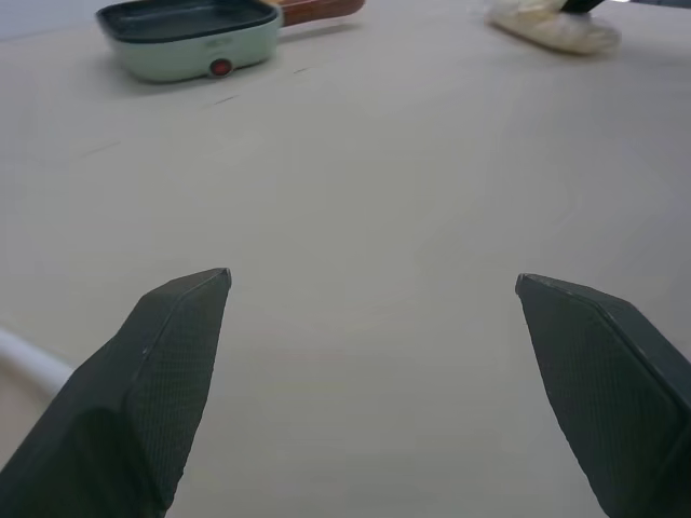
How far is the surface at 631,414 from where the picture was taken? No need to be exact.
63 millimetres.
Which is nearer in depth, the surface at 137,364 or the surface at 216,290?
The surface at 137,364.
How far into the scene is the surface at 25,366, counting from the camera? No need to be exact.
171 millimetres.
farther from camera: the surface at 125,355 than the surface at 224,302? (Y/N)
N.
